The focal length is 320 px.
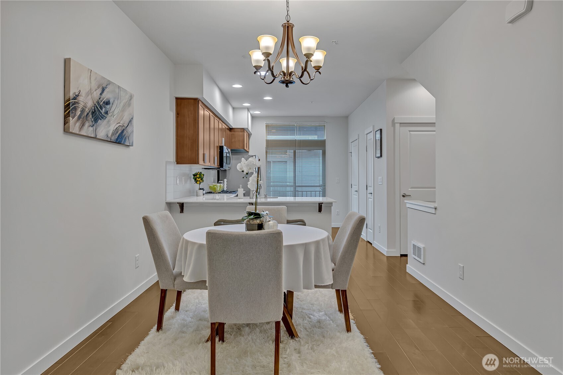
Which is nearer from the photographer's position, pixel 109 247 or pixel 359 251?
pixel 109 247

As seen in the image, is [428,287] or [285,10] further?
[428,287]

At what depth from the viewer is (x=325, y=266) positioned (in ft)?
7.02

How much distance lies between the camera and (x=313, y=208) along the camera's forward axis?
4.01 meters

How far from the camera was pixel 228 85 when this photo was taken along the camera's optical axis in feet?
16.2

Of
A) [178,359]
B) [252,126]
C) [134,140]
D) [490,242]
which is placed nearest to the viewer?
[178,359]

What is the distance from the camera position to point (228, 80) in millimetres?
4691

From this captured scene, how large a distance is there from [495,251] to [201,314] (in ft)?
7.45

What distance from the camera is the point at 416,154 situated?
460 centimetres

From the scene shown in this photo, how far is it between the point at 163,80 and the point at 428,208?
3.27 meters

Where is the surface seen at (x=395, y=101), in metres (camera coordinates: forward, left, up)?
(4.63, -1.66, 1.25)

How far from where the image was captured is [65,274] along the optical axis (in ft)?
6.76

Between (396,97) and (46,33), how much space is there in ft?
13.5

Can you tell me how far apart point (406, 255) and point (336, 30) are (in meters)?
3.35

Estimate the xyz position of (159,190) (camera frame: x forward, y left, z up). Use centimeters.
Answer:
(370, 141, -3)

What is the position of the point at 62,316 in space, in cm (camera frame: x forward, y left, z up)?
(203, 139, -82)

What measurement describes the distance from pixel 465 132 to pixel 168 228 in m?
2.59

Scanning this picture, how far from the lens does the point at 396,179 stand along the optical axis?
464cm

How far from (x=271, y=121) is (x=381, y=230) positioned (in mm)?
3804

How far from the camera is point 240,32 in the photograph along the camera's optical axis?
3150mm

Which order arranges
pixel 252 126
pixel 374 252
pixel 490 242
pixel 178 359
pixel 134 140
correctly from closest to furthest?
1. pixel 178 359
2. pixel 490 242
3. pixel 134 140
4. pixel 374 252
5. pixel 252 126

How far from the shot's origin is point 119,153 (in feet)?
9.01

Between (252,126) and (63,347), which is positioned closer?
(63,347)
